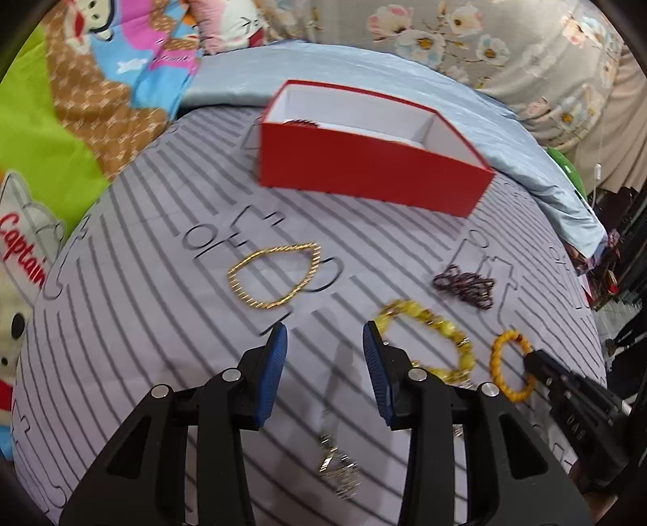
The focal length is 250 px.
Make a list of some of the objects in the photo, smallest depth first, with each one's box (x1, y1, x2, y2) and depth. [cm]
1. silver jewelry: [318, 434, 360, 500]; 10.1 cm
2. gold chain bracelet: [491, 330, 536, 403]; 13.1 cm
3. gold chain bracelet: [375, 299, 476, 384]; 14.4 cm
4. red box: [260, 80, 495, 217]; 17.7 cm
5. gold chain bracelet: [228, 242, 321, 309]; 18.1 cm
6. light blue blanket: [182, 42, 606, 258]; 34.6 cm

